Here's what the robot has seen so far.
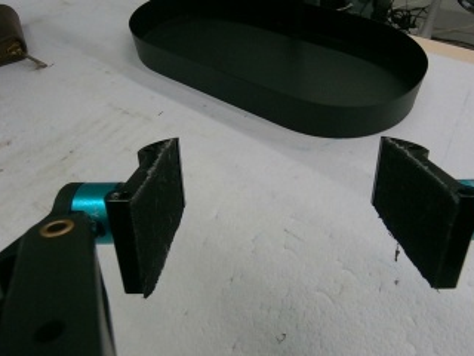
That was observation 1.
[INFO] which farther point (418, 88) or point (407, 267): Point (418, 88)
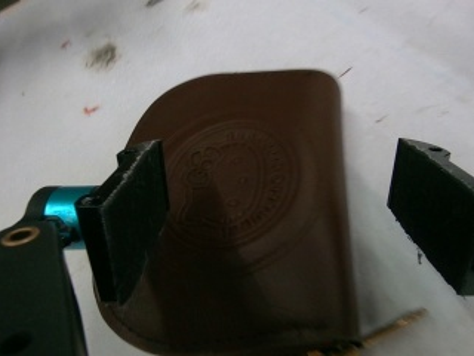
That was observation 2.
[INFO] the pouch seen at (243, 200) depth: 0.101 meters
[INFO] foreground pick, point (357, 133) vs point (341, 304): Point (341, 304)
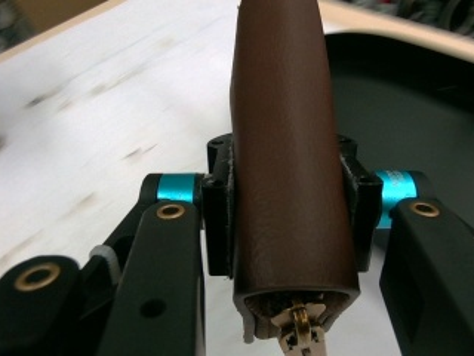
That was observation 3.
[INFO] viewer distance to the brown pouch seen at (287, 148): 0.090 meters
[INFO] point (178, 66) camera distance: 0.351 meters
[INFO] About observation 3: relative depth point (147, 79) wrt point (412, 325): 0.280 meters
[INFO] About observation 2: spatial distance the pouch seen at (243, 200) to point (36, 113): 0.186 meters
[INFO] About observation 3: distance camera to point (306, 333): 0.079 meters
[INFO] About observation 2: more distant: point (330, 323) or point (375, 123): Point (375, 123)
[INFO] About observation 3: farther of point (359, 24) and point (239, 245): Point (359, 24)
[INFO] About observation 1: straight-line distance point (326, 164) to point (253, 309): 0.113 meters
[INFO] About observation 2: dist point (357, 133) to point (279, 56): 0.070 meters
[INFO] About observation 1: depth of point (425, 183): 0.083 meters
